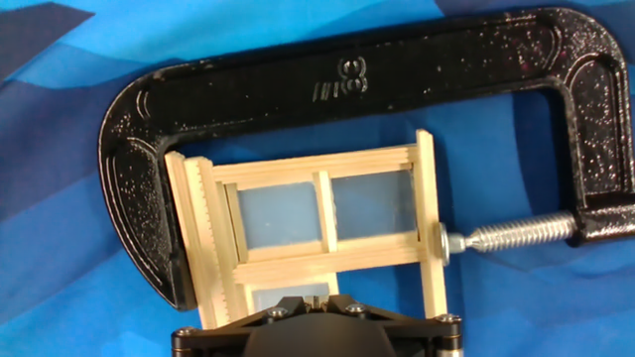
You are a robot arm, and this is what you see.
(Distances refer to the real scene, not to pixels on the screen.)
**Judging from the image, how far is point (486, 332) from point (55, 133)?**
296 mm

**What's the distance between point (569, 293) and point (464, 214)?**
86 mm

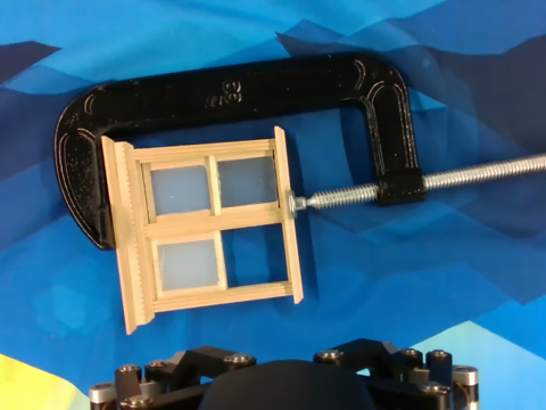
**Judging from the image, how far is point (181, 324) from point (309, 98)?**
224 mm

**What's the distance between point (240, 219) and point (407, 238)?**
146 mm

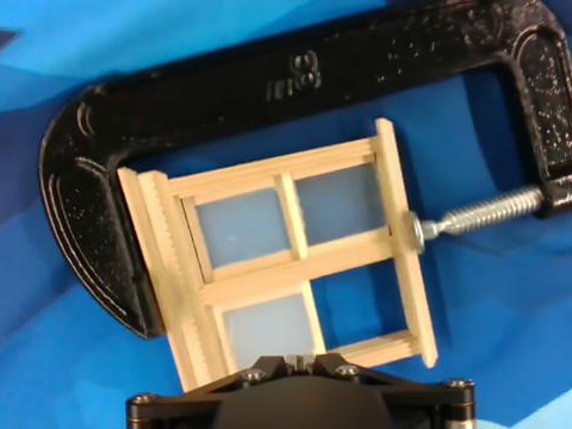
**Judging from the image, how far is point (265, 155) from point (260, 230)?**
43 mm

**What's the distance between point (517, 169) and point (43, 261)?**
279 mm

